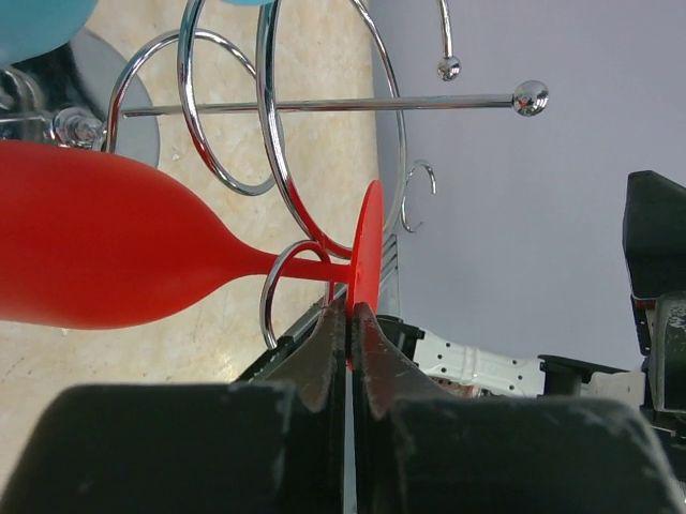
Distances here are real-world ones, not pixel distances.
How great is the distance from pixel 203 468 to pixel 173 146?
15.48 inches

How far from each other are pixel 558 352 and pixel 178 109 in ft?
2.76

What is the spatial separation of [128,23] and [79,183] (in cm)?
26.6

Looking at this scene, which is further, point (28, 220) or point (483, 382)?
point (483, 382)

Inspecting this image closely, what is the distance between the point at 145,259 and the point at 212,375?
0.36m

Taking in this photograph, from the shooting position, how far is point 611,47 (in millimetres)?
607

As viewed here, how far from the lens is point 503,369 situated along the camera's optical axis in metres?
0.58

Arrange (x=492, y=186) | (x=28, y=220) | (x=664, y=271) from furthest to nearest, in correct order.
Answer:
(x=492, y=186) → (x=664, y=271) → (x=28, y=220)

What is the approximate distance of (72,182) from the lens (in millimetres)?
131

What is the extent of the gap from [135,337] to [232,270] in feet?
0.90

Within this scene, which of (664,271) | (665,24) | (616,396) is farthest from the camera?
(665,24)

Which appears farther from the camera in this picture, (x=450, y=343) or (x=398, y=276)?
(x=398, y=276)

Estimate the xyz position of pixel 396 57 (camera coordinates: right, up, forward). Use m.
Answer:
(0.085, 0.360, 0.747)

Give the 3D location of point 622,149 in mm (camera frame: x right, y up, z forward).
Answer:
(431, 171, 652)

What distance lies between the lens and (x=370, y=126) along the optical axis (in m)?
0.74

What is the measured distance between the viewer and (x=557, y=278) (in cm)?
78.2

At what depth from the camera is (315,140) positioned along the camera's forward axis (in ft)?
1.92

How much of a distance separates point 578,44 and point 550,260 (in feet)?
1.19

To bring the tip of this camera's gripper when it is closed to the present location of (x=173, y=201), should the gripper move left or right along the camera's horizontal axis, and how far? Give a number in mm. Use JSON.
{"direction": "left", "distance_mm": 60}

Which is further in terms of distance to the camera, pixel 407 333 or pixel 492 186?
pixel 492 186

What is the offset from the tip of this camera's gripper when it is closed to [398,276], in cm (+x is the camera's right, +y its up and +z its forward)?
(11.0, -2.3, 78.6)

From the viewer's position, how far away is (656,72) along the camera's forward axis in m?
0.60

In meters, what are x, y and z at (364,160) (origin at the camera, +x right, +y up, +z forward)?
(0.029, 0.172, 0.737)

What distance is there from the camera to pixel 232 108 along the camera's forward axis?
22.9 centimetres

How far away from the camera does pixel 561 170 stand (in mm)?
705

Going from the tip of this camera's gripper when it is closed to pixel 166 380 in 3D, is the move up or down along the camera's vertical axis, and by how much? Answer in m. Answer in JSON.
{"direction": "down", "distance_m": 0.100}

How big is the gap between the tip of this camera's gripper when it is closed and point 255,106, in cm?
14.0
